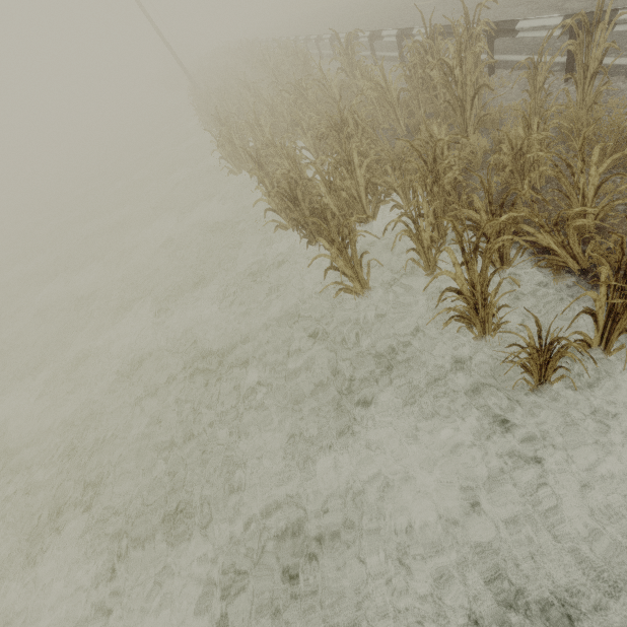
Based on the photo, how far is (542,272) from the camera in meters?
4.33

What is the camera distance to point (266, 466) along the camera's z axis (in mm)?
4536

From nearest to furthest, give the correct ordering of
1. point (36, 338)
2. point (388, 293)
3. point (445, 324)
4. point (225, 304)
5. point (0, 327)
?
point (445, 324)
point (388, 293)
point (225, 304)
point (36, 338)
point (0, 327)

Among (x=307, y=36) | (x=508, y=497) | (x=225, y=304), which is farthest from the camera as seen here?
(x=307, y=36)

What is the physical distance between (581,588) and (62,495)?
758 centimetres

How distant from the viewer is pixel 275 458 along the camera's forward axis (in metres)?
4.55

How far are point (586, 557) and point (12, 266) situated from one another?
1051 inches

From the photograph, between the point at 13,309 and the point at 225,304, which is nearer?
the point at 225,304

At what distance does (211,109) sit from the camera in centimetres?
1638

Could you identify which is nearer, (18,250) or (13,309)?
(13,309)

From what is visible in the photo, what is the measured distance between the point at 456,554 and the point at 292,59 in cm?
1655

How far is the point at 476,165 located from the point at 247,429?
592 cm

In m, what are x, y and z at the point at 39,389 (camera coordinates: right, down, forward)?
(-7.36, 2.03, 8.82)

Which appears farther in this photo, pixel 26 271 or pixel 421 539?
pixel 26 271

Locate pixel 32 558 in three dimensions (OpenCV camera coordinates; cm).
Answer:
(-456, 399, 534)

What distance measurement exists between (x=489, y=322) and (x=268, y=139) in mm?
6888

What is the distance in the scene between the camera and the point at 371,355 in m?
4.88

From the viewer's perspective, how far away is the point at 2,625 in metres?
4.82

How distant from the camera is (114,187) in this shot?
21.2m

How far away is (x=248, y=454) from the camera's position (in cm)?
478

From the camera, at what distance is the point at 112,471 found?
578 centimetres

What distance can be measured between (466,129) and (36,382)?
12.2m

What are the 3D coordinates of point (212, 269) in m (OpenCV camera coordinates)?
(-2.70, -1.18, 8.74)
